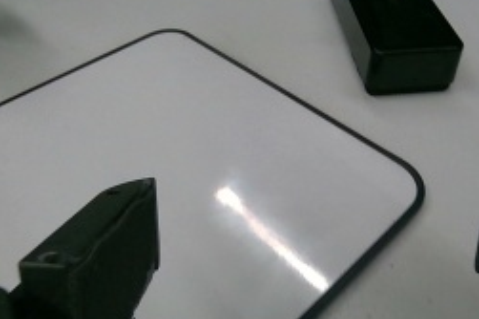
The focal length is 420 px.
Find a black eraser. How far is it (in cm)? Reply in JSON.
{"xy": [403, 41], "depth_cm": 21.5}
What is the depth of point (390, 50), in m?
0.211
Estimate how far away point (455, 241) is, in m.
0.166
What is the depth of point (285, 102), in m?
0.223
